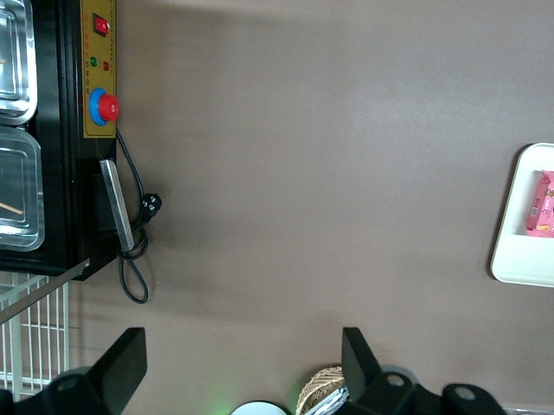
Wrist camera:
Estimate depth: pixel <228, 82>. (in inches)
Around 22.2 in
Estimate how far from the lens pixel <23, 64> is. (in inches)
Around 17.1 in
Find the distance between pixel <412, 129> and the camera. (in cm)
Around 57.0 cm
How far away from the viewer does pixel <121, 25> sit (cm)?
Around 54.8 cm
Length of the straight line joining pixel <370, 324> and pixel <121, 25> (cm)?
Around 69.8 cm
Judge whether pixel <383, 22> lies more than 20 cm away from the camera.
Yep
